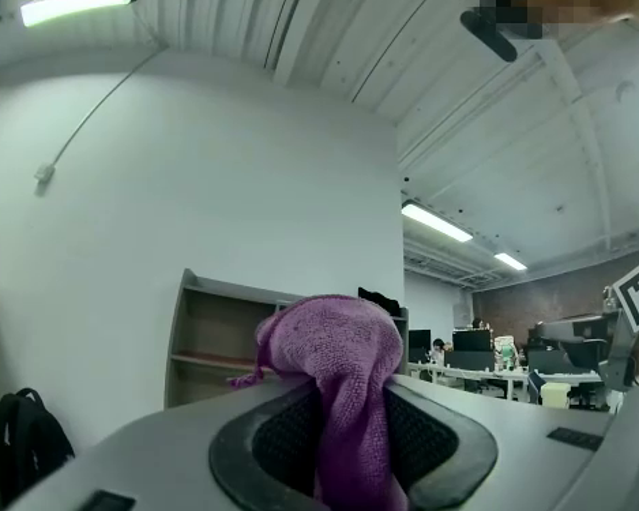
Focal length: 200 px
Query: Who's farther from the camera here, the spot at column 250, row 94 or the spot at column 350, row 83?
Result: The spot at column 350, row 83.
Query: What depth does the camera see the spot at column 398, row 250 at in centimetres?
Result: Approximately 110.4 cm.
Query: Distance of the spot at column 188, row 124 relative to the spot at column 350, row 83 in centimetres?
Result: Approximately 116.9 cm.
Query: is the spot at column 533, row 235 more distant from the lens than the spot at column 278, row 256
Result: Yes.
